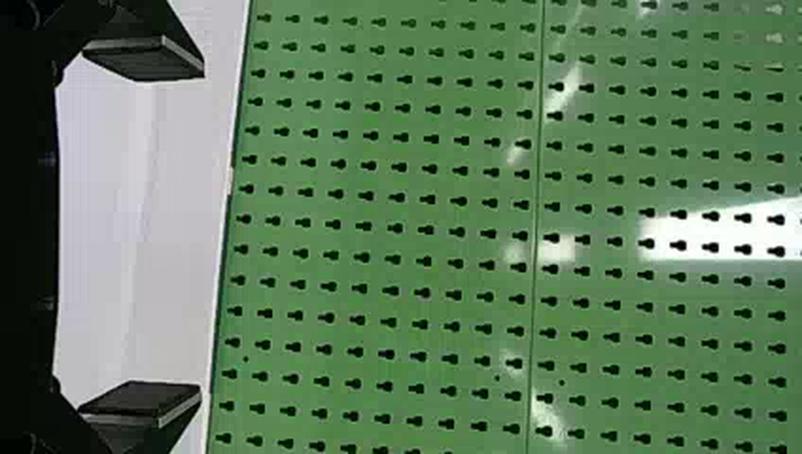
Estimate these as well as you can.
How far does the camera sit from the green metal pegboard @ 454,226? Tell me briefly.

581 mm, roughly.

